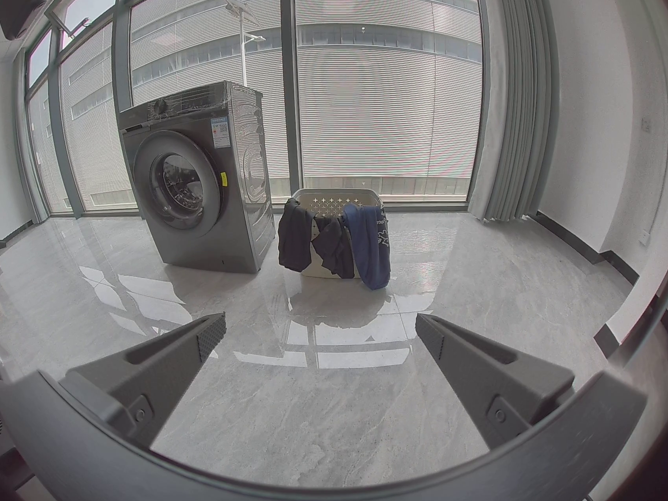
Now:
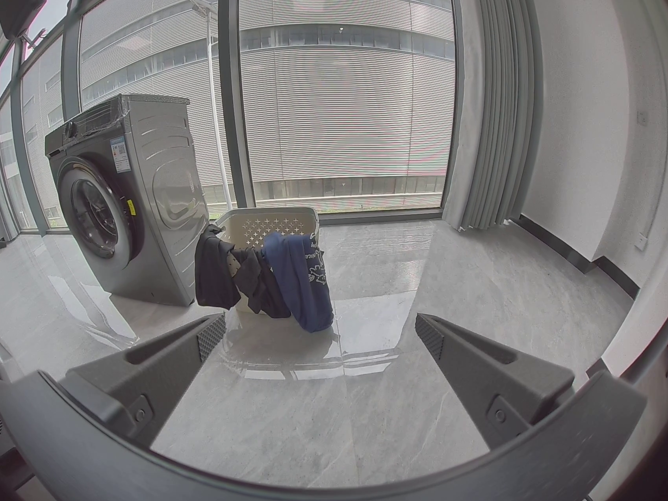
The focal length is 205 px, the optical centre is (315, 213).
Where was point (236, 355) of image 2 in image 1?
[307, 310]
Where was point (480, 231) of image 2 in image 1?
[501, 223]
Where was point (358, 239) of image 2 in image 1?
[396, 224]
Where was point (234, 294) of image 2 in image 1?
[308, 256]
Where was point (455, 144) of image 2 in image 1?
[480, 145]
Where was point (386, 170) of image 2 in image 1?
[420, 166]
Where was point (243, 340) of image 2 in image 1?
[312, 298]
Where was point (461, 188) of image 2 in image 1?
[486, 183]
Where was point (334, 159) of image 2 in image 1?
[376, 154]
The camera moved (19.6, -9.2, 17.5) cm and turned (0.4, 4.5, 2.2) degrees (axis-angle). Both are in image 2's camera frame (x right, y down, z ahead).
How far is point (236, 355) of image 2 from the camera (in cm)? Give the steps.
In image 1: (307, 310)
Lens distortion: too large to triangulate
Depth by eye ≈ 57.7 cm
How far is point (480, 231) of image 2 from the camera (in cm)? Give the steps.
In image 1: (501, 223)
Lens distortion: too large to triangulate
Depth by eye ≈ 121.7 cm
